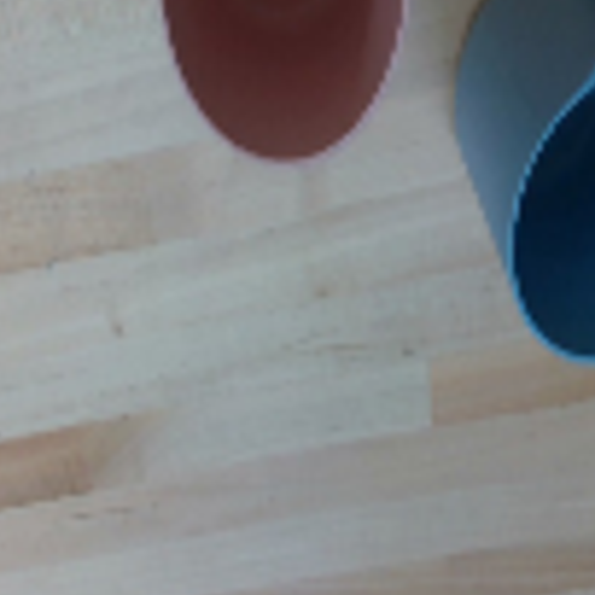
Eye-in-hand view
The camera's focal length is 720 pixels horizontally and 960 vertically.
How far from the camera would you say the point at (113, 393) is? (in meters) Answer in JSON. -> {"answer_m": 0.395}
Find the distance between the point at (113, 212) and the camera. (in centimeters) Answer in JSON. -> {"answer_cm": 35.6}
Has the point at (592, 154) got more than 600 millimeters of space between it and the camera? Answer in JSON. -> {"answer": false}
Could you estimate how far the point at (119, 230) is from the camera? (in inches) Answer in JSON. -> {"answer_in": 14.2}
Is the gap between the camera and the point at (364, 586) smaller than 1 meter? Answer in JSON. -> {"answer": true}
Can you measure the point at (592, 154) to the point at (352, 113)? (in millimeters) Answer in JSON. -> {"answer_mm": 162}
